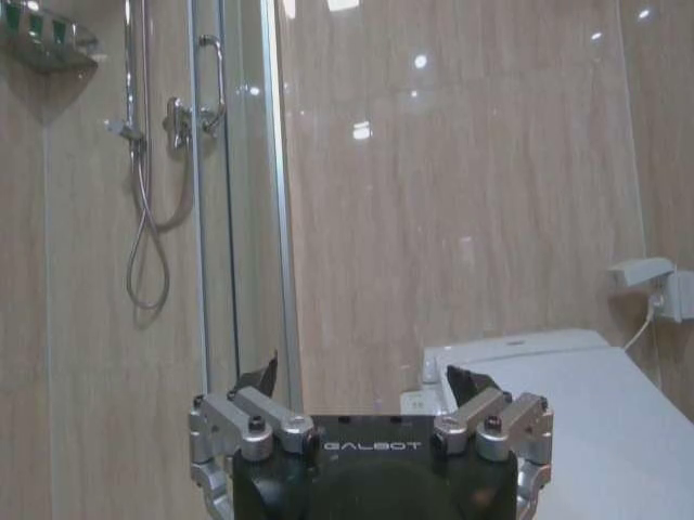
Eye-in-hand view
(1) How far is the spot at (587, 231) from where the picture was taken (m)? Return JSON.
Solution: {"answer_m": 0.983}
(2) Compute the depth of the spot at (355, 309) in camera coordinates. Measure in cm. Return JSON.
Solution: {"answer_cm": 103.0}
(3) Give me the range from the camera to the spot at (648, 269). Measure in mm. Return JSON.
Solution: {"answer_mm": 881}
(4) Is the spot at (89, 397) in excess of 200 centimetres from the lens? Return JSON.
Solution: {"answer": false}
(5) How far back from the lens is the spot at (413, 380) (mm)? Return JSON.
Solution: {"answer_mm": 984}
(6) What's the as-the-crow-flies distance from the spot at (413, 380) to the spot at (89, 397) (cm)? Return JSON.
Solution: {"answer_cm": 98.9}
